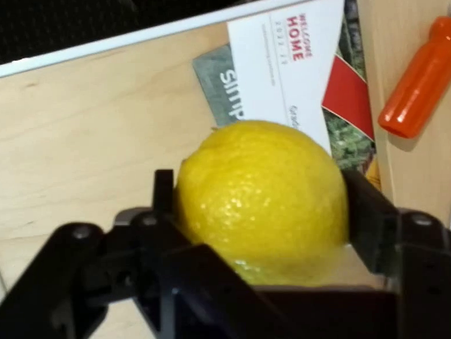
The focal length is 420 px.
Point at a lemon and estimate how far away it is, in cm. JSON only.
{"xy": [262, 201], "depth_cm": 13.6}
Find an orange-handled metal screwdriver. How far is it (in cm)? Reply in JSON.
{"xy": [416, 96], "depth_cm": 30.1}
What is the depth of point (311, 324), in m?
0.086
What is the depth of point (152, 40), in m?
0.338
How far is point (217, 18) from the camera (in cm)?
34.0
